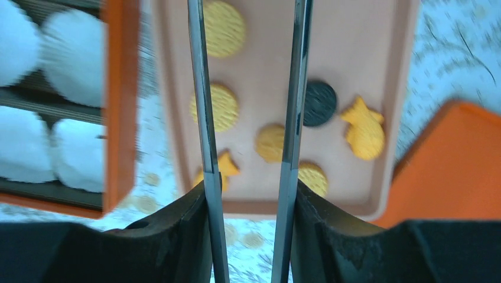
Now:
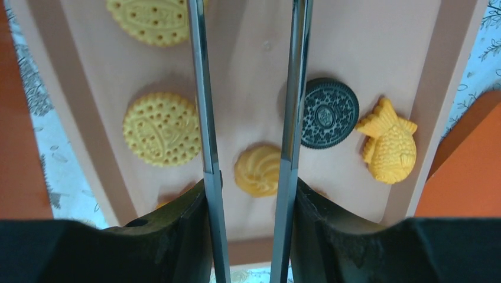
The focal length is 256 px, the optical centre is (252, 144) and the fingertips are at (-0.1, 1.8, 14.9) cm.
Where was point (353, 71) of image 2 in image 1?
[335, 77]
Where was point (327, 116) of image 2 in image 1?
[317, 105]
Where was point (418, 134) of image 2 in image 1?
[385, 123]
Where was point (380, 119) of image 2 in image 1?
[356, 111]
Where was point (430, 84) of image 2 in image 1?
[389, 87]
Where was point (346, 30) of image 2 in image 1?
[327, 51]
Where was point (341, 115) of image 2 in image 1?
[326, 104]
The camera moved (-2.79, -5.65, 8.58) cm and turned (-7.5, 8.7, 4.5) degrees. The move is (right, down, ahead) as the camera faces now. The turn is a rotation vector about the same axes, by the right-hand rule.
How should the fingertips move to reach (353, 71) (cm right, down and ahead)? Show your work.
Same point in image 1: (335, 77)
Lens distortion: small
Without the rotation = (335, 77) rotated by (7.5, -8.7, -4.5) degrees = (290, 38)
Shift in x = 290 - 353 = -63 px
Pixels from centre = 290 - 252 = 38 px
Depth = (focal length · move right - pixels from centre · move ahead) / shift = (256 · (-2.79) - 38 · 8.58) / (-63) = (-714.24 - 326.04) / (-63) = -1040.28 / (-63) = 16.5 cm
Right of the camera = (x - centre x) · depth / focal length = (353 - 252) · 16.5 / 256 = 6.5 cm
Down from the camera = (y - centre y) · depth / focal length = (71 - 144) · 16.5 / 256 = -4.7 cm
From the fingertips = (right, down, depth) - fingertips = (6.5, -4.7, 16.5) - (-0.1, 1.8, 14.9) = (6.6, -6.5, 1.6) cm
Between the fingers? no
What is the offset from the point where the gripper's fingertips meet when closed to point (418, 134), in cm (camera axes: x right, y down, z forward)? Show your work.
Same point in image 1: (385, 123)
Lens distortion: small
Without the rotation = (385, 123) rotated by (7.5, -8.7, -4.5) degrees = (338, 83)
Shift in x = 338 - 418 = -80 px
Pixels from centre = 338 - 252 = 86 px
Depth = (focal length · move right - pixels from centre · move ahead) / shift = (256 · (-2.79) - 86 · 8.58) / (-80) = (-714.24 - 737.88) / (-80) = -1452.12 / (-80) = 18.2 cm
Right of the camera = (x - centre x) · depth / focal length = (418 - 252) · 18.2 / 256 = 11.8 cm
Down from the camera = (y - centre y) · depth / focal length = (134 - 144) · 18.2 / 256 = -0.7 cm
From the fingertips = (right, down, depth) - fingertips = (11.8, -0.7, 18.2) - (-0.1, 1.8, 14.9) = (11.9, -2.5, 3.3) cm
Between the fingers? no
